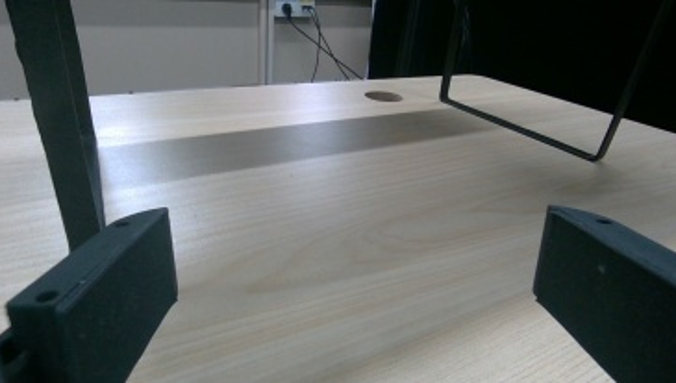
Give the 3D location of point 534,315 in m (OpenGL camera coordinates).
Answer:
(0.099, -0.063, -0.205)

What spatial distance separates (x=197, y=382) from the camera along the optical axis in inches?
6.01

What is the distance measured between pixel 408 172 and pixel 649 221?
0.188m

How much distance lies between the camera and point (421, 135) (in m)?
0.449

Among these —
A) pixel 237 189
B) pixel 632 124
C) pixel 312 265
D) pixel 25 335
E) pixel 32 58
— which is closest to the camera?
pixel 25 335

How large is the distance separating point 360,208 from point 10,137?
0.339 m

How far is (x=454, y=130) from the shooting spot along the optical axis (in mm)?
478

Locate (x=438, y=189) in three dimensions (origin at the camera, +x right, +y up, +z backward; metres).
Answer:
(0.081, 0.001, -0.331)

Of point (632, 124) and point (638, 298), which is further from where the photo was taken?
point (632, 124)

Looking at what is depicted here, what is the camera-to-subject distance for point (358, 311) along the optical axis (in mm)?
196

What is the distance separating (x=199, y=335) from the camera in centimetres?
17.3

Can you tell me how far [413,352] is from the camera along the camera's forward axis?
0.176m

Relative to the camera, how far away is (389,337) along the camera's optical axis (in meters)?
0.183

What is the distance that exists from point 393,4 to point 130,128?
46.55 inches

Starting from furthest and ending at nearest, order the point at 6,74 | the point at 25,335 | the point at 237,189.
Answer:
1. the point at 6,74
2. the point at 237,189
3. the point at 25,335

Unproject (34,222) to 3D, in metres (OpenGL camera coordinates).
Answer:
(-0.193, -0.020, -0.246)

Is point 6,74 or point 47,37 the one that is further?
point 6,74

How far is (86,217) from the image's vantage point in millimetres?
162

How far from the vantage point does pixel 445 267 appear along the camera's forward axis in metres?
0.239

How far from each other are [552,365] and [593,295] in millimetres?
122

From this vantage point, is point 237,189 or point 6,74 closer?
point 237,189

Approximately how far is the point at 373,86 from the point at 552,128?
0.873 feet

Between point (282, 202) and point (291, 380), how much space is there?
0.487ft
